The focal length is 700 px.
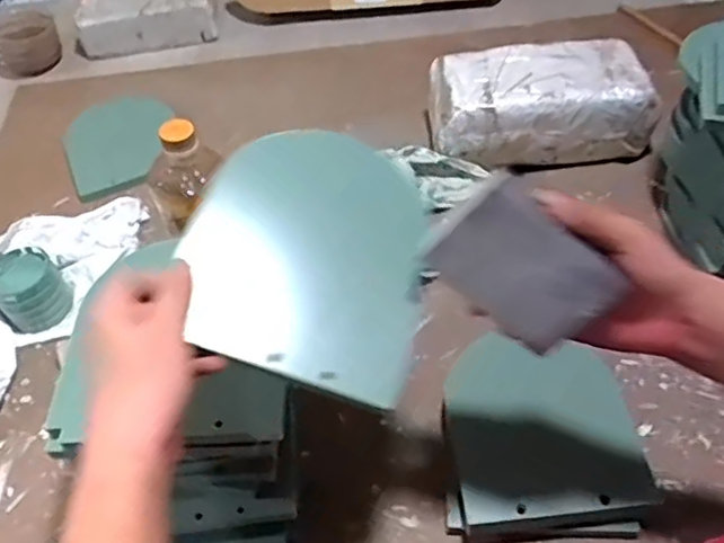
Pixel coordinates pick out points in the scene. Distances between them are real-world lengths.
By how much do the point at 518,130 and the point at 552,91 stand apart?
0.052 metres

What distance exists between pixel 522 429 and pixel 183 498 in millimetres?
275

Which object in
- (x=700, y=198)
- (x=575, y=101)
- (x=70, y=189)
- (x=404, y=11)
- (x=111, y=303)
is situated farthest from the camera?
(x=404, y=11)

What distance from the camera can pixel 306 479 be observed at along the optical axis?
0.590 meters

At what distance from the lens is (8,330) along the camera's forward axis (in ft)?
2.370

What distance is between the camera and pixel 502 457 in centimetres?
58.3

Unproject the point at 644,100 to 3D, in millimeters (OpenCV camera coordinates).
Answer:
(296, -179, 733)

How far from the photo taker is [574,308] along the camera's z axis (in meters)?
0.402

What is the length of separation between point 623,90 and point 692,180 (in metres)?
0.141

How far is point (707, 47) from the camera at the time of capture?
25.36 inches

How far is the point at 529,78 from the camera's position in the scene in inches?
29.39

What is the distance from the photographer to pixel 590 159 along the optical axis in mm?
803

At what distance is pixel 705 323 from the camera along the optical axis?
0.399 m

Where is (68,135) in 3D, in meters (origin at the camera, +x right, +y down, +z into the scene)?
(-0.382, -0.177, 0.909)

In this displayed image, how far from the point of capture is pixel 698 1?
36.13 inches

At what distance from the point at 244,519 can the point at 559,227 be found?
33.2 centimetres

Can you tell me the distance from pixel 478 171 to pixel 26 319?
1.674 ft

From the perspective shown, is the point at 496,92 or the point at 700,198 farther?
the point at 496,92

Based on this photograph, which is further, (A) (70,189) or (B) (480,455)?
(A) (70,189)

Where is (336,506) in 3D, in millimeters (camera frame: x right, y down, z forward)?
(-21, 195, 582)

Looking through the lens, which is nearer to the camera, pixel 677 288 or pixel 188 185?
pixel 677 288

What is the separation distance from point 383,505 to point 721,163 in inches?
15.71

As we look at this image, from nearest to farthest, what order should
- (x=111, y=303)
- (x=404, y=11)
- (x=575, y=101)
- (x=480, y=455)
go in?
(x=111, y=303) → (x=480, y=455) → (x=575, y=101) → (x=404, y=11)
